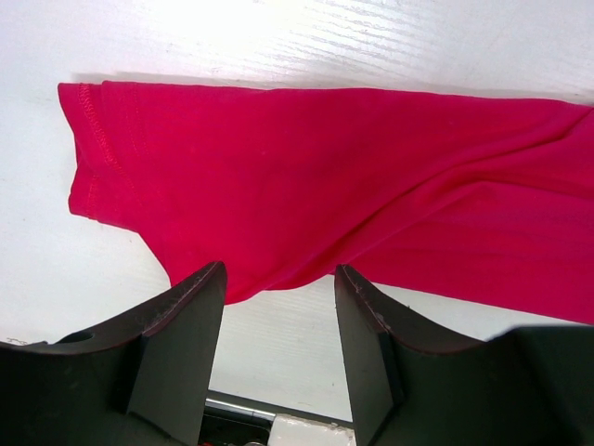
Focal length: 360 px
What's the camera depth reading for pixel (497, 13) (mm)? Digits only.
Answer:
209
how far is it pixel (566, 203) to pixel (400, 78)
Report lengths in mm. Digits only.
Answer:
139
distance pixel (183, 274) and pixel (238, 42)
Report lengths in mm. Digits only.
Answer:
171
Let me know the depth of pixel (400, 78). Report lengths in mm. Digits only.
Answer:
226
